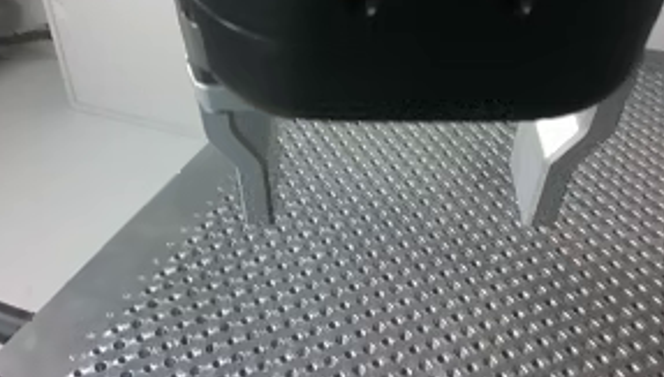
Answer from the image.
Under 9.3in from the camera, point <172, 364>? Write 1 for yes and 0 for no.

0

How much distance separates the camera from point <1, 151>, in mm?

1918mm.

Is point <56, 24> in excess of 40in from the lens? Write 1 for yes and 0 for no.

1

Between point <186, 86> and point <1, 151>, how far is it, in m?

0.552m.

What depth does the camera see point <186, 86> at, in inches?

71.2in.

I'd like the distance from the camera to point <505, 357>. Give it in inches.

19.1in.

